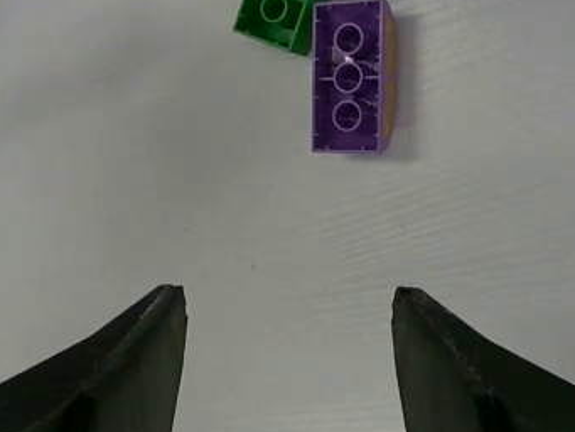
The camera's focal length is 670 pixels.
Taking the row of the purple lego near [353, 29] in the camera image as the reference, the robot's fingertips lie below it.
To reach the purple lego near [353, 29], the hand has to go right.
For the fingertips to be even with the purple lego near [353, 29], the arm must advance 159 mm.
